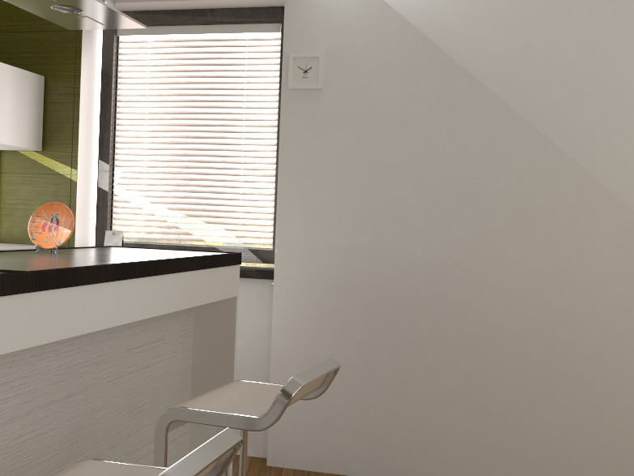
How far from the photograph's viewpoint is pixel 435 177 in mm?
3535

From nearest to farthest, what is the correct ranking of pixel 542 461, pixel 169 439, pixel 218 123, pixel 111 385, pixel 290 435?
pixel 111 385
pixel 169 439
pixel 542 461
pixel 290 435
pixel 218 123

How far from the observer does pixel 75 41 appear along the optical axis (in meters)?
4.17

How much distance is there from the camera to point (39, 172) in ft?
13.9

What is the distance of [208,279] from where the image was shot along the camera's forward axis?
2.93 metres

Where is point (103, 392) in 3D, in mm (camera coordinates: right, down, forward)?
(-759, 547, 2592)

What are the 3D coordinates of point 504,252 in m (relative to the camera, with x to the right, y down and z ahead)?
(0.91, 0.07, 3.45)

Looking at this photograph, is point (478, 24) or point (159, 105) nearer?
point (478, 24)

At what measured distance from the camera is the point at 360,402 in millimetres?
3649

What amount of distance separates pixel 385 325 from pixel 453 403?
504 mm

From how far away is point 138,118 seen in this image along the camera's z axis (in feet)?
14.1

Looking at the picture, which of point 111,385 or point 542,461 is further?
point 542,461

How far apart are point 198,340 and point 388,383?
0.99 m

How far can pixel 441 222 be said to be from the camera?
11.6 ft

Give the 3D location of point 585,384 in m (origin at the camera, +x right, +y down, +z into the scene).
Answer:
(1.27, 0.69, 3.36)

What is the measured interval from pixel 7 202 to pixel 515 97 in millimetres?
2953

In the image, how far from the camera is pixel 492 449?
11.4ft

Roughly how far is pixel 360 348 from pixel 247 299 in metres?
0.70

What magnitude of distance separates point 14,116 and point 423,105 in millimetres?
2222

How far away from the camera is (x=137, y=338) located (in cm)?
281

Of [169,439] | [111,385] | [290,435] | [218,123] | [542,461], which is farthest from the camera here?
[218,123]

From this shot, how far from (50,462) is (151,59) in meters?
2.63

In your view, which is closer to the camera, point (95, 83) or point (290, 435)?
point (290, 435)
